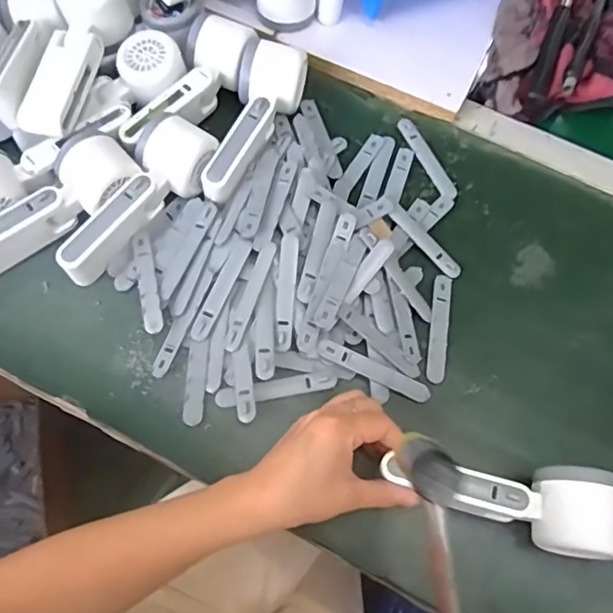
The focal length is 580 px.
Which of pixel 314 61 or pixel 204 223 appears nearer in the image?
pixel 204 223

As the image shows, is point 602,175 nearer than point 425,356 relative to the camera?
No

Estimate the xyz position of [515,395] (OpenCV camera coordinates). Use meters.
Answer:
(0.168, 0.072, 0.468)

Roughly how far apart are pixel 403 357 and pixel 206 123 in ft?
0.980

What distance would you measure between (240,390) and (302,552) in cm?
18.2

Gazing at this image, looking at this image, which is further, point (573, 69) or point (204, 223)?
point (573, 69)

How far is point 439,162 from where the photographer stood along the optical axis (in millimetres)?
559

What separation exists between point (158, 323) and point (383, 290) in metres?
0.186

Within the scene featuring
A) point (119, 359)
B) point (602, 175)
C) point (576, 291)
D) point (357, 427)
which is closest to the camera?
point (357, 427)

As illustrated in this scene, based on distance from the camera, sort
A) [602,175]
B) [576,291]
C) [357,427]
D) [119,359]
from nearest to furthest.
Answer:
[357,427]
[119,359]
[576,291]
[602,175]

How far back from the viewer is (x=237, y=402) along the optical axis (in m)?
0.442

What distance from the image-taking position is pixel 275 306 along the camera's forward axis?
468mm

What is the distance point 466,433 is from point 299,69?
1.154 feet

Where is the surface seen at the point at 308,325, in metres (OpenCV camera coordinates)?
(0.001, 0.016, 0.463)

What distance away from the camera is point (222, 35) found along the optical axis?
21.41 inches

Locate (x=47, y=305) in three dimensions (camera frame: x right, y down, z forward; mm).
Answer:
(-216, -1, 475)

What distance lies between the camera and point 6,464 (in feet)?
3.479

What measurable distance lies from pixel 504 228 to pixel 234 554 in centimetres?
37.5

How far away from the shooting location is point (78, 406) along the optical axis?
441 mm

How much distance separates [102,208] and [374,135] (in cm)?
26.5

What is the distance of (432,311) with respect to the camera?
1.604 feet

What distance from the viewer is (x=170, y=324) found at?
0.467 metres

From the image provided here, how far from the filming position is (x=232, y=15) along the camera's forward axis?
60.2cm
